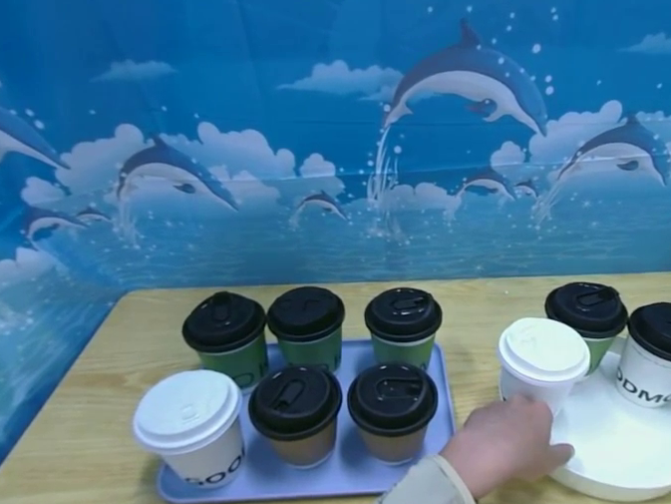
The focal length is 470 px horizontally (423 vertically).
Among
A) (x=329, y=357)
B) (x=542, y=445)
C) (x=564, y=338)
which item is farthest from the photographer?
(x=329, y=357)

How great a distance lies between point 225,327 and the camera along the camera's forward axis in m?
0.548

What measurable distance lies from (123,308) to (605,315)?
26.65 inches

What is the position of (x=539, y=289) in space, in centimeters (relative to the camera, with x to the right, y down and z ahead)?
(32.8, 6.6, 72.3)

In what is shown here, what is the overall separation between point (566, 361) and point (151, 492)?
0.442 metres

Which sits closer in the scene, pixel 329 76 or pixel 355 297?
pixel 329 76

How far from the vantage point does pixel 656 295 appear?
0.663 metres

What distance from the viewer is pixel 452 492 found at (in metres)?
0.333

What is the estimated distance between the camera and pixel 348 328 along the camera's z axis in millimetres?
683

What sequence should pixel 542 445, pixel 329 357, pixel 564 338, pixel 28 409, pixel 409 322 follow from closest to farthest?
pixel 542 445
pixel 564 338
pixel 409 322
pixel 329 357
pixel 28 409

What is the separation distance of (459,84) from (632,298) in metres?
0.440

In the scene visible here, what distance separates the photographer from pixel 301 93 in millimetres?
550

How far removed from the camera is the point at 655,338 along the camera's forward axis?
1.443 ft

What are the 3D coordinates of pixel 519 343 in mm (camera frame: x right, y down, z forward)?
(185, 102, 453)

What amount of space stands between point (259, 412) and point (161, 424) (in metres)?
0.082

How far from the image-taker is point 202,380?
46.9 cm

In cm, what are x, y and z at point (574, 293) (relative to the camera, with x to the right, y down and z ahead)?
(26.8, 5.1, 50.0)

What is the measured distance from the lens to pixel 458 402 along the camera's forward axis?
1.796 ft

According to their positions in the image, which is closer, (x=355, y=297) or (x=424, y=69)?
(x=424, y=69)

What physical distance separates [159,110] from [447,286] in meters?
0.484

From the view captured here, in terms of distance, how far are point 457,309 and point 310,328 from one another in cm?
25.9

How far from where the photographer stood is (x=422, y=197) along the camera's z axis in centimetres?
64.0

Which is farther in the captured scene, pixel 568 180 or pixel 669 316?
pixel 568 180
